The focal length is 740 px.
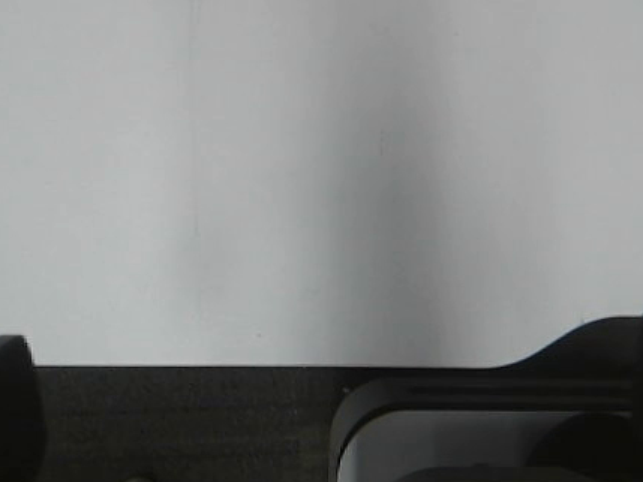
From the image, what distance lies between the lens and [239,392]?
42.35 inches

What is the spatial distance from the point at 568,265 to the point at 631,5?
121 mm

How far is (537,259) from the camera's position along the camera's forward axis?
0.333 meters

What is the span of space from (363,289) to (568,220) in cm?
9.8

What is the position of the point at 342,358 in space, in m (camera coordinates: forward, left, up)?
(0.330, -0.009, -0.052)

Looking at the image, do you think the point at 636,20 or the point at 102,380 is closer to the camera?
the point at 636,20

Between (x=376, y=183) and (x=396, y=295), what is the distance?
5.1 centimetres

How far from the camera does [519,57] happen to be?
32.6 cm

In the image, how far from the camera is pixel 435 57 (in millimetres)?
323

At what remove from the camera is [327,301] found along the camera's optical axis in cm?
32.8

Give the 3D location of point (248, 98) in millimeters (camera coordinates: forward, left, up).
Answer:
(320, 32, 62)

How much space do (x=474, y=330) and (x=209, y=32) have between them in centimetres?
17.6

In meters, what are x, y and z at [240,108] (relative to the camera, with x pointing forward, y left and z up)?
(0.320, 0.035, 0.058)

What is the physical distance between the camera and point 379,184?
326 mm

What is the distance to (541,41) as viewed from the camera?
326 mm

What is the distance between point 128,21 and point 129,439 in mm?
867

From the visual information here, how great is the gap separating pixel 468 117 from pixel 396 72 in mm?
38

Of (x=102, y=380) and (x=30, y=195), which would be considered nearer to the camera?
(x=30, y=195)

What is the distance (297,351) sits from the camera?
0.329 m

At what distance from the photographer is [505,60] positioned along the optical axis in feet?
1.068
